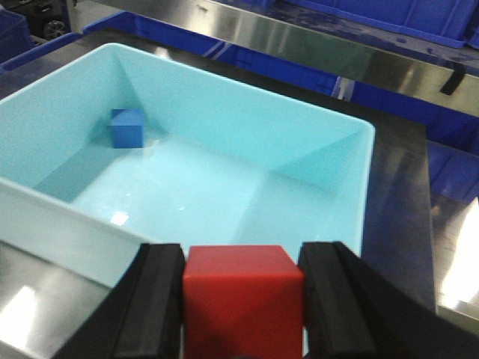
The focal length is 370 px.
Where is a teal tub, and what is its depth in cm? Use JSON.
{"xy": [242, 164], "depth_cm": 46.0}
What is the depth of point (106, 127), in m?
0.464
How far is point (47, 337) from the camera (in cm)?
27.8
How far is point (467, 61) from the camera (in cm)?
63.0
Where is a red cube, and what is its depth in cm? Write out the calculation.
Pixel: (243, 289)
Opposite edges: (184, 302), (302, 302)
Span in pixels = 302 − 184 = 118 px
Actual span ≈ 3.2 cm
Distance from the camera = focal length × actual span / span in pixels = 370 × 3.2 / 118 = 10.0 cm
